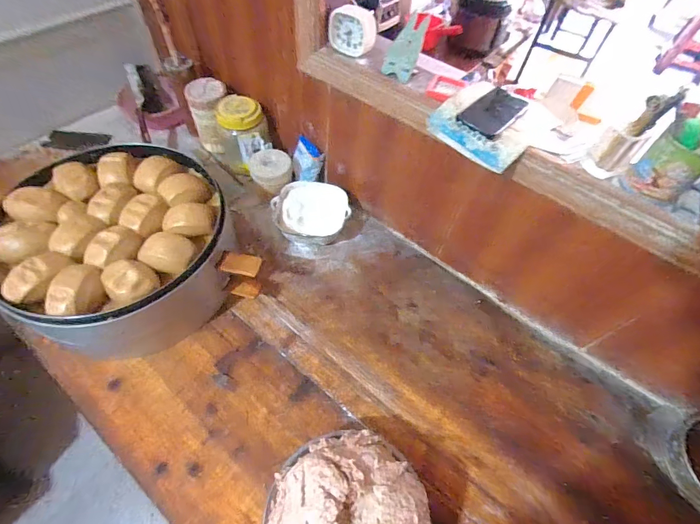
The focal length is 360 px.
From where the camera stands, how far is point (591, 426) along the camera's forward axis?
2.423ft

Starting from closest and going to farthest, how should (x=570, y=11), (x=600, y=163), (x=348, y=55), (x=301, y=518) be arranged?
(x=301, y=518) → (x=600, y=163) → (x=348, y=55) → (x=570, y=11)

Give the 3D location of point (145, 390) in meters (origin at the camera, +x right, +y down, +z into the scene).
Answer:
(-0.416, 0.261, 0.730)

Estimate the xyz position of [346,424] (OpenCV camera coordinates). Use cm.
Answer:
(-0.6, 32.7, 72.4)

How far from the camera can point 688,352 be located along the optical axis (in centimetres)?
71.4

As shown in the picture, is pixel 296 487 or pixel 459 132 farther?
pixel 459 132

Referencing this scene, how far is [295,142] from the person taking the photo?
101.9 centimetres

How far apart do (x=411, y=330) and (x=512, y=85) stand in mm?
2176

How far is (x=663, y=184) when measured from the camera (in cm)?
54.7

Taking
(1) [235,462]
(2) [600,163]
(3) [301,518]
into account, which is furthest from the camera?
(1) [235,462]

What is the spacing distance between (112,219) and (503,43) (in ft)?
6.457

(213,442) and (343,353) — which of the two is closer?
(213,442)

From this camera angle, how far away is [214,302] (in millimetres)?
860

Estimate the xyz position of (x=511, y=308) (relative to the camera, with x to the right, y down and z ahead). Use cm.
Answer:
(39.3, 11.4, 87.7)

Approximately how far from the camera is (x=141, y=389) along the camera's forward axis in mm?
730

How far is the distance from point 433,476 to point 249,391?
396mm

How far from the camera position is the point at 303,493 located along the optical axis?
52.1cm

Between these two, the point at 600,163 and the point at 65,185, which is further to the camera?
the point at 65,185

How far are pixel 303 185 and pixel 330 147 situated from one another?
0.123 m

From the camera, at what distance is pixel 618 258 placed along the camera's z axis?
2.477 feet

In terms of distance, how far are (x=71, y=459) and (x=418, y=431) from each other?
1115 mm

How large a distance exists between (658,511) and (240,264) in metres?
0.909

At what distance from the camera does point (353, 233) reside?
38.33 inches
